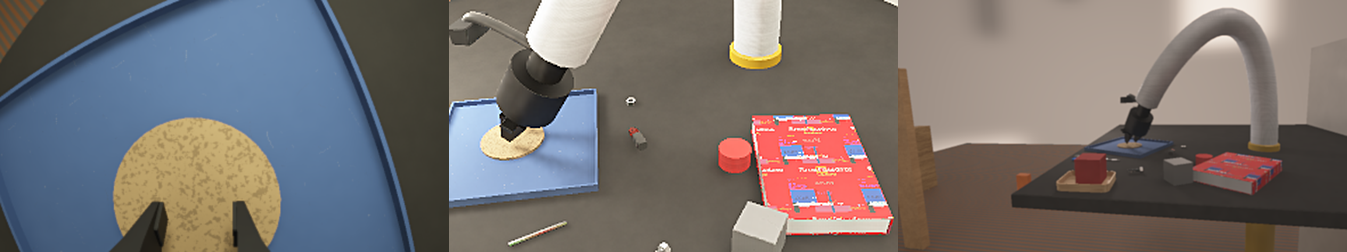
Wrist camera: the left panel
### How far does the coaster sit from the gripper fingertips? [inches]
0.5 inches

